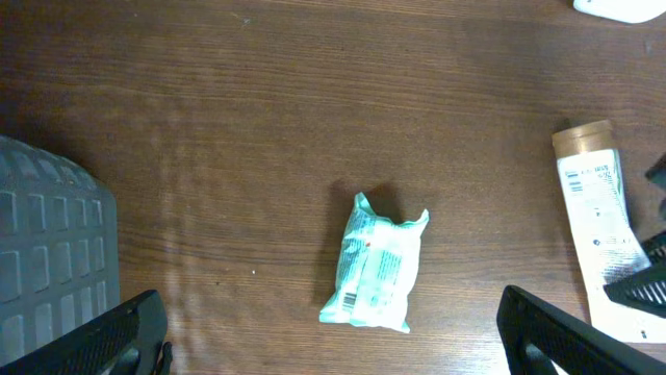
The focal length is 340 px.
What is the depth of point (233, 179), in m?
0.339
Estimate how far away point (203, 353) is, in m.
0.327
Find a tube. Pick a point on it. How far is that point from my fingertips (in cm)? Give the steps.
Where the fingertips would meet: pixel (330, 307), depth ≈ 9.5 cm
Tube: pixel (611, 254), depth ≈ 31.3 cm
Ahead = object depth - fingertip depth = 31.3 - 9.5 = 21.8 cm
Right of the fingertips ≈ 26.0 cm
Down from the fingertips ≈ 2.8 cm
Distance = sqrt(ahead^2 + right^2 + down^2) = sqrt(21.8^2 + 26.0^2 + 2.8^2) = 34.0 cm
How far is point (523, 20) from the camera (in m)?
0.364
